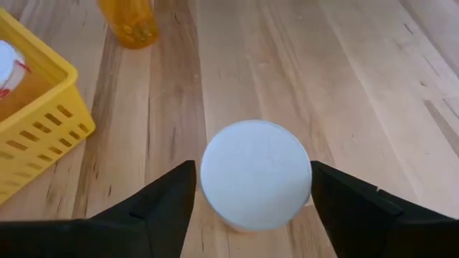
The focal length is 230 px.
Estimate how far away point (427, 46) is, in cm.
22.0
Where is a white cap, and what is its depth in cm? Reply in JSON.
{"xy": [257, 175], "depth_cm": 9.0}
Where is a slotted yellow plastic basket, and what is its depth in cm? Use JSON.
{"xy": [51, 125], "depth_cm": 13.2}
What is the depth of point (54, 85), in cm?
13.5
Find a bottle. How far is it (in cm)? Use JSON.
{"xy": [128, 13], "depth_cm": 18.3}
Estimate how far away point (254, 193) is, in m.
0.087
